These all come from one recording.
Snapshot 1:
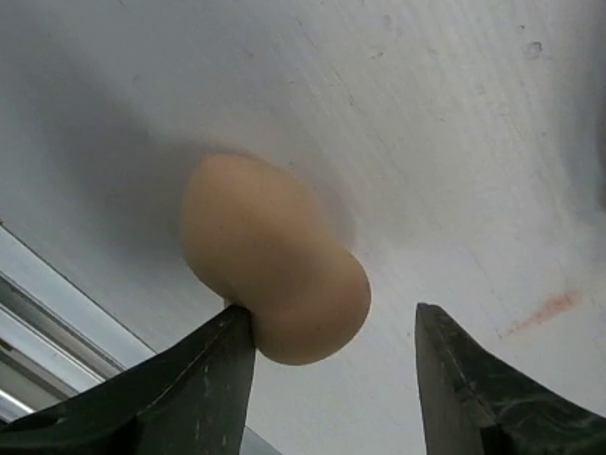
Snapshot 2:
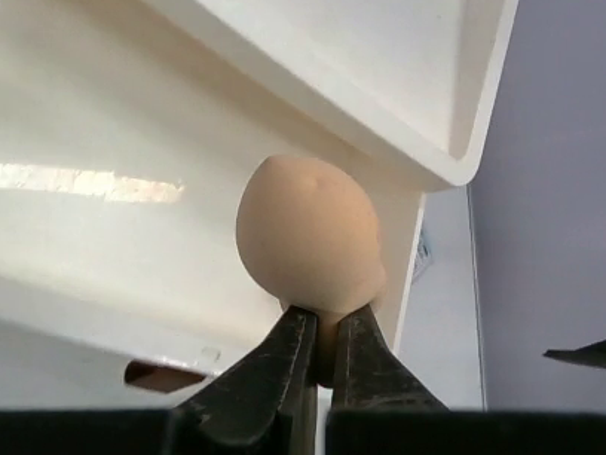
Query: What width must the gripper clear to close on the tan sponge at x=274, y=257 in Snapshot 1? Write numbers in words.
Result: Three centimetres
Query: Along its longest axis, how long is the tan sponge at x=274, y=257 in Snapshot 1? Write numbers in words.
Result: Six centimetres
